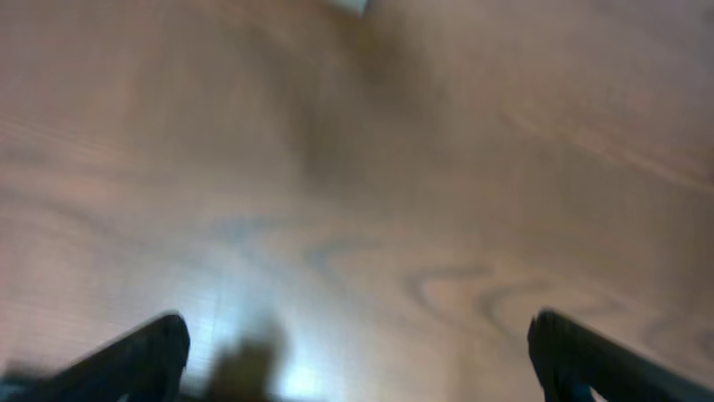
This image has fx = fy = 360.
the spot at pixel (608, 85) to the spot at pixel (290, 230) straight line (cm) = 45.7
the spot at pixel (567, 188) depth estimate (cm) = 45.8
camera range to the spot at pixel (375, 342) (cm) = 39.7
the spot at pixel (299, 127) camera range (cm) = 39.4
the spot at pixel (450, 113) z-depth (cm) = 43.1
the spot at pixel (126, 92)/the spot at pixel (608, 85) closer to camera = spot at pixel (126, 92)
the spot at pixel (375, 342) / the spot at pixel (126, 92) distance (cm) = 36.7
